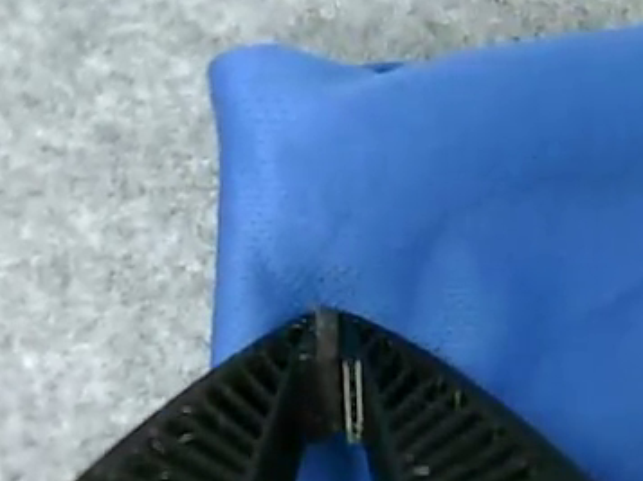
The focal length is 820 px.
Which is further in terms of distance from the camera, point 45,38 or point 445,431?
point 45,38

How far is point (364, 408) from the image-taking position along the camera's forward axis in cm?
11.4

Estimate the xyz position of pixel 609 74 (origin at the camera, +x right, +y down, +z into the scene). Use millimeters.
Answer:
(44, -25, 122)

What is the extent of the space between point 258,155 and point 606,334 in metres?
0.062

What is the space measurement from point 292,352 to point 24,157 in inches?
1.98

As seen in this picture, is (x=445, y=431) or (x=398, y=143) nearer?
(x=445, y=431)

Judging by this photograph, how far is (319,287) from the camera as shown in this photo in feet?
0.417

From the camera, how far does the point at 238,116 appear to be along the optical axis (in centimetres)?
12.1

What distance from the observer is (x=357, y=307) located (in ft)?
0.422

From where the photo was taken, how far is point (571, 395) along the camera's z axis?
12.9cm

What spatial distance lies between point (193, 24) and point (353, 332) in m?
0.053

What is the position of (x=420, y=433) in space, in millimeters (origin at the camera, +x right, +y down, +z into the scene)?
(12, 24, 101)

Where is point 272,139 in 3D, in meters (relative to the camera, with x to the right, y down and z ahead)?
(-0.007, -0.015, 0.121)

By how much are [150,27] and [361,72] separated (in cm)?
3.3

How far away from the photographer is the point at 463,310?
12.9 cm

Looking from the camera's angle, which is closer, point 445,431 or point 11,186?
point 445,431

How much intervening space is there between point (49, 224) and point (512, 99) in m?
0.073

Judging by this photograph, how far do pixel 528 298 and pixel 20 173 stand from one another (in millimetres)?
81

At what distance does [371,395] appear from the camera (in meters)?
0.110

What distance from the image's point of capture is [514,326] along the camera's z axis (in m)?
0.129

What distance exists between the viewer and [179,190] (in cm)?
12.9
